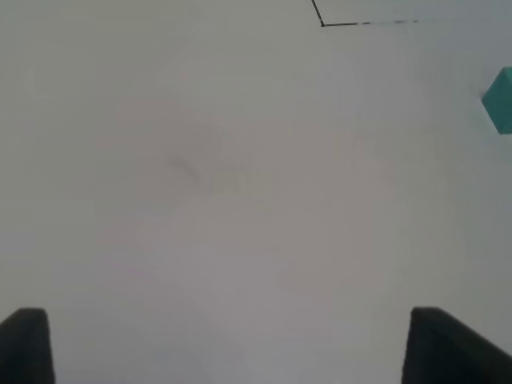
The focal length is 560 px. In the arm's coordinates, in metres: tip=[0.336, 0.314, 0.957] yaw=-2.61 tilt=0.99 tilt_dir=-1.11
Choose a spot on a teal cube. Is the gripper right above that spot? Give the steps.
Teal cube: pixel (496, 100)
Going straight down, the gripper lands: below the image
Offset right in the image: about 0.250 m
Offset up in the image: about 0.274 m
Image right, in the arm's axes = (cos(yaw), sin(yaw)) = (cos(-2.61), sin(-2.61)) = (-0.862, -0.507)
Image up, in the arm's axes = (-sin(yaw), cos(yaw)) = (0.507, -0.862)
Move = offset right * image right + offset up * image up = 0.250 * (-0.862, -0.507) + 0.274 * (0.507, -0.862) = (-0.077, -0.363) m
New position = tip + move = (0.336, 0.314) + (-0.077, -0.363) = (0.259, -0.049) m
Length of the move = sqrt((-0.077)^2 + (-0.363)^2) = 0.371 m
Lined up (within 0.02 m)? 0.371 >= 0.02, so no
